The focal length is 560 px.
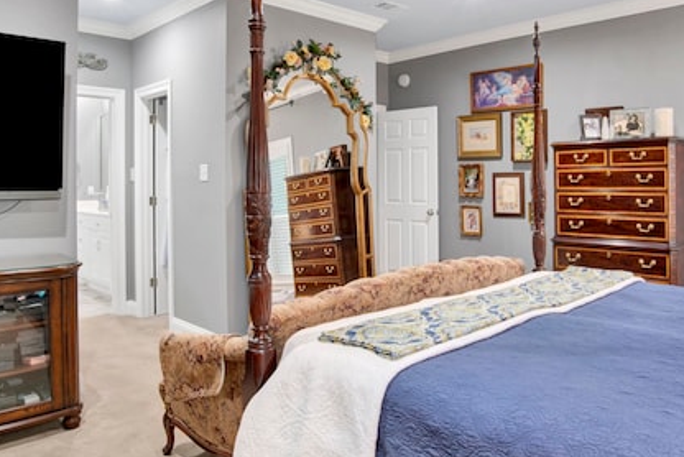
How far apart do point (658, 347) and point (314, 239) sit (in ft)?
10.6

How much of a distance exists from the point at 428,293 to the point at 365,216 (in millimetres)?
2417

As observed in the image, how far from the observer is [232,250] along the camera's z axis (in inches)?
162

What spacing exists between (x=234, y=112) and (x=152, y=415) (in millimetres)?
2044

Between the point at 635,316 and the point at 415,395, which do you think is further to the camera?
the point at 635,316

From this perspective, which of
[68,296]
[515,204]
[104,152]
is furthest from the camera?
[104,152]

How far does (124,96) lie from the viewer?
17.0 feet

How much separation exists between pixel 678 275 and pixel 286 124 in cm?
307

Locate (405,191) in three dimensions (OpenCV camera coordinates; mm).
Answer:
(658, -389, 5707)

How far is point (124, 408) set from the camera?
11.1 feet

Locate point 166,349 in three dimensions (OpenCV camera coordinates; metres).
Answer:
(-0.74, 0.51, 2.50)

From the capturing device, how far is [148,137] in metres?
5.21

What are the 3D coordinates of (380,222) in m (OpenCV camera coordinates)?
(0.42, -0.07, 5.94)

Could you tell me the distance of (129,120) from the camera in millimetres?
5240

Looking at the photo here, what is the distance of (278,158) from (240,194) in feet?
1.84

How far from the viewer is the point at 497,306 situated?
219 cm

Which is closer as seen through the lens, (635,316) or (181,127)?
(635,316)

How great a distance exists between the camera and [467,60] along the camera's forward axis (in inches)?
213

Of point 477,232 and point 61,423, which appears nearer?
point 61,423

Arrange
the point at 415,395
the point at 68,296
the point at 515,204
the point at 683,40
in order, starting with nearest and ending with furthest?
the point at 415,395, the point at 68,296, the point at 683,40, the point at 515,204

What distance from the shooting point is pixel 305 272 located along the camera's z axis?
4.71 m

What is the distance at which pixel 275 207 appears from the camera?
183 inches

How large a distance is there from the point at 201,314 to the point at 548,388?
3396 millimetres
